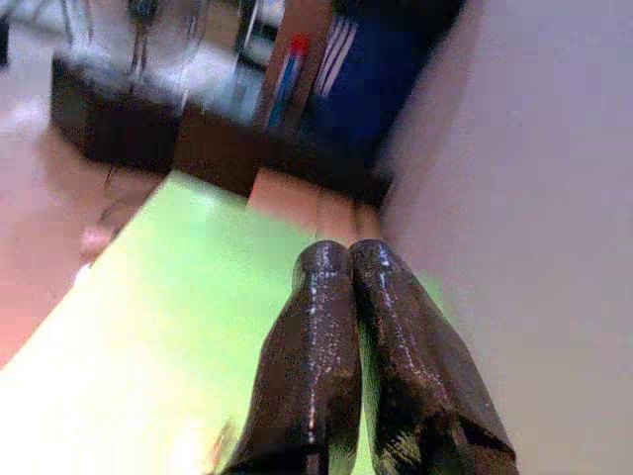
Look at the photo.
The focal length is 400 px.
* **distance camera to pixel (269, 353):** 6.3 centimeters
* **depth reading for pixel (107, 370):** 32.5 centimeters
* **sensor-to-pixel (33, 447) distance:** 26.2 centimeters
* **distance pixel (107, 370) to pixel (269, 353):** 32.2 centimeters
